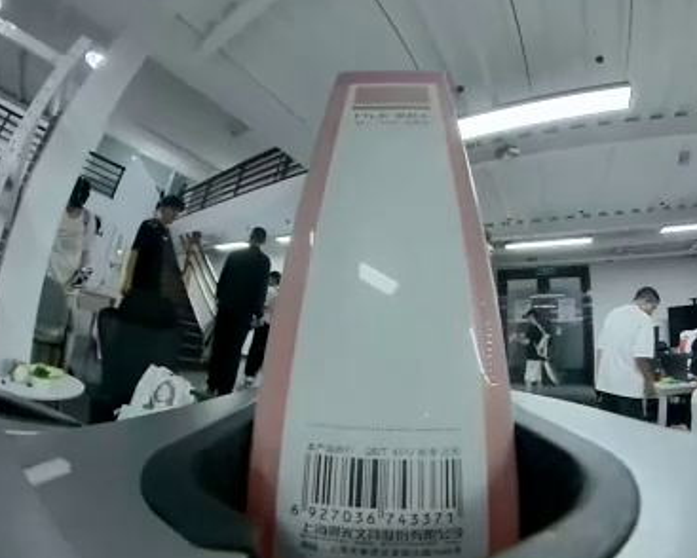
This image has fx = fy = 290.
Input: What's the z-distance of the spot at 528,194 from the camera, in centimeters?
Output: 297.6
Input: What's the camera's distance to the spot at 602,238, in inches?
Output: 132.9
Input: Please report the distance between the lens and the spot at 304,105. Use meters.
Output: 2.238
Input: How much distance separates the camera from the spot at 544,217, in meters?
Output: 3.435
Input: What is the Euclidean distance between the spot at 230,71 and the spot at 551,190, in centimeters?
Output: 353.6
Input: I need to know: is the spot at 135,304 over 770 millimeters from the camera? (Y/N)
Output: Y
